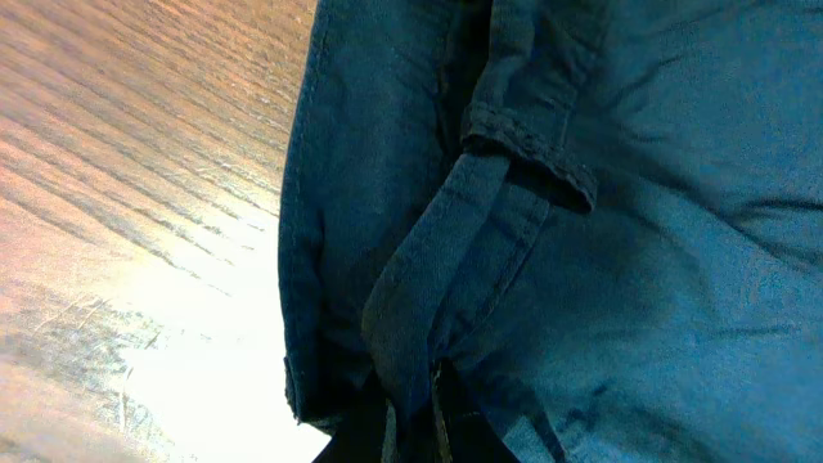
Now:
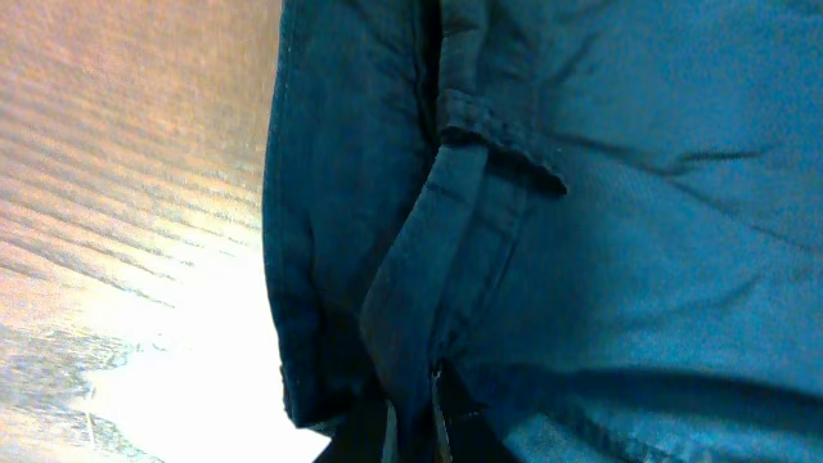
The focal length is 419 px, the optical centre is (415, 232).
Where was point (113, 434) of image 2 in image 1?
[145, 419]
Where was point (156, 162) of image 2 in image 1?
[230, 129]
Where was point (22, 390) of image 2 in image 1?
[55, 359]
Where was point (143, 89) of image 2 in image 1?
[227, 43]
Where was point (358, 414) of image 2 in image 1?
on the gripper
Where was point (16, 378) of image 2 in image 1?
[49, 346]
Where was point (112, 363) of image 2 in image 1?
[153, 344]
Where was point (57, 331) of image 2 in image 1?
[99, 301]
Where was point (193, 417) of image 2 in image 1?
[230, 414]
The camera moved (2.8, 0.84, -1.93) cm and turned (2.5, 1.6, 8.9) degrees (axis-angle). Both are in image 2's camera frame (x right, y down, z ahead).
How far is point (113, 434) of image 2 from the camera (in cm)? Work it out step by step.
Match in image 1: (145, 419)
Lens distortion: small
With the camera's turn undone = (145, 419) rotated by (-2.5, -1.6, -8.9) degrees = (157, 487)
Disparity in y = 487 - 434 = 53 px
Pixels from centre = 487 - 232 = 255 px
Depth = (focal length × move down - pixels from centre × move ahead) / disparity = (419 × 0.84 - 255 × (-1.93)) / 53 = (351.96 - (-492.15)) / 53 = 844.11 / 53 = 15.9 cm
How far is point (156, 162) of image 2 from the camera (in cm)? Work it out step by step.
Match in image 1: (230, 129)
Lens distortion: small
With the camera's turn undone = (230, 129) rotated by (-2.5, -1.6, -8.9) degrees = (205, 178)
Disparity in x = 205 - 156 = 49 px
Pixels from centre = 205 - 415 = -210 px
Depth = (focal length × move right - pixels from centre × move ahead) / disparity = (419 × 2.8 - (-210) × (-1.93)) / 49 = (1173.2 - 405.3) / 49 = 767.9 / 49 = 15.7 cm
